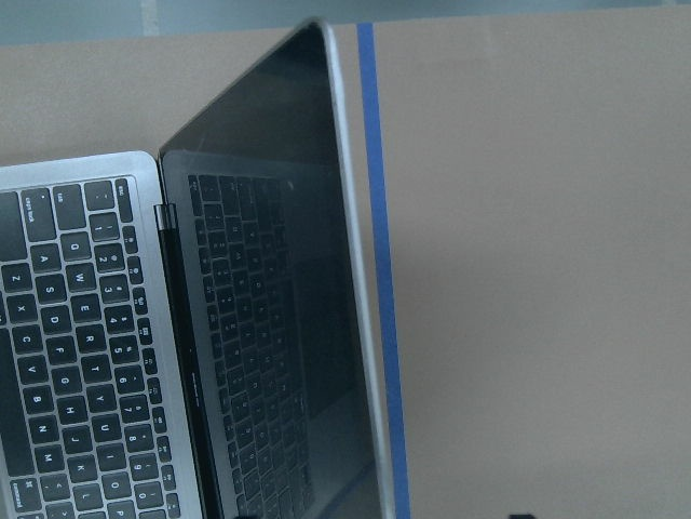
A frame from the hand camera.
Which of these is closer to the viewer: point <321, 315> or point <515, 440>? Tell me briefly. Measured from the camera, the closer of point <321, 315> and point <515, 440> is point <321, 315>.
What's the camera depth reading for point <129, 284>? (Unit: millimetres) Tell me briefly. Point <129, 284> appears at a camera distance of 300 millimetres.
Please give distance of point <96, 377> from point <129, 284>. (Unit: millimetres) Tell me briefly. Taking depth into account, point <96, 377> and point <129, 284> are 60 millimetres apart.
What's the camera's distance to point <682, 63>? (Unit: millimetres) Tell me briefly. From where the picture was taken, point <682, 63> is about 324 millimetres away.
